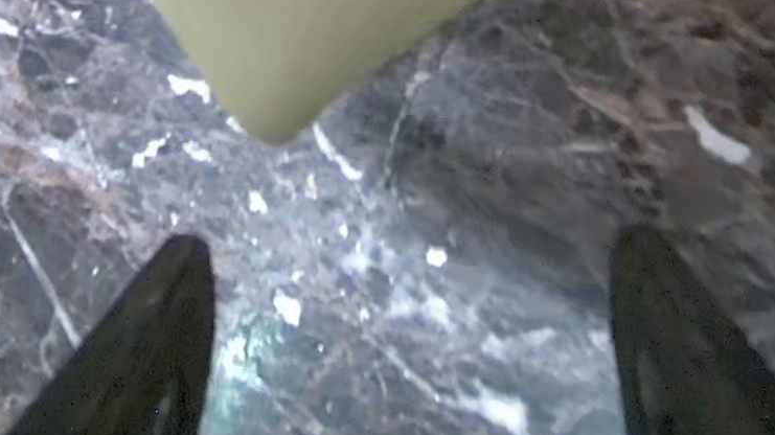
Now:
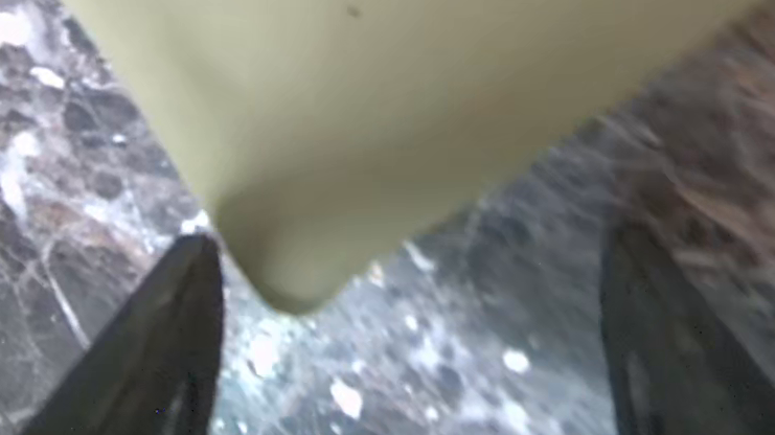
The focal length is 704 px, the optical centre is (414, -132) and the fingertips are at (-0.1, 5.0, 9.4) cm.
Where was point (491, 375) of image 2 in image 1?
[415, 273]
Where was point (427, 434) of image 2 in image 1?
[360, 334]
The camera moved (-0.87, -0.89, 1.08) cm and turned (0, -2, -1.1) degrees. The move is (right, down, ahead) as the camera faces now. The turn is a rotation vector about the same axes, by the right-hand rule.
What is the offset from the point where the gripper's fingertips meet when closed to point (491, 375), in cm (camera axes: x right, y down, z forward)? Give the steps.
In image 1: (415, 273)
Lens distortion: small
With the camera's turn undone = (415, 273) rotated by (0, 2, 1.1) degrees = (432, 273)
Shift in y = 273 - 375 = -102 px
Pixels from centre = 273 - (-132) = 405 px
Depth = (focal length × move down - pixels from centre × move ahead) / shift = (704 × (-0.89) - 405 × 1.08) / (-102) = (-626.56 - 437.4) / (-102) = -1063.96 / (-102) = 10.4 cm
Right of the camera ≈ 1.1 cm
Down from the camera ≈ 7.0 cm
Offset = (right, down, depth) - fingertips = (1.1, 7.0, 10.4) - (-0.1, 5.0, 9.4) = (1.2, 2.0, 1.0) cm
Would closing now pinch that exact spot? no
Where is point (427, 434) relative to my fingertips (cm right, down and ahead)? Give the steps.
In image 1: (360, 334)
Lens distortion: small
With the camera's turn undone = (360, 334) rotated by (0, 2, 1.1) degrees = (376, 332)
Shift in y = 332 - 434 = -102 px
Pixels from centre = 332 - (-132) = 464 px
Depth = (focal length × move down - pixels from centre × move ahead) / shift = (704 × (-0.89) - 464 × 1.08) / (-102) = (-626.56 - 501.12) / (-102) = -1127.68 / (-102) = 11.1 cm
Right of the camera ≈ 0.2 cm
Down from the camera ≈ 8.4 cm
Offset = (right, down, depth) - fingertips = (0.2, 8.4, 11.1) - (-0.1, 5.0, 9.4) = (0.3, 3.4, 1.7) cm
Would closing now pinch that exact spot? no
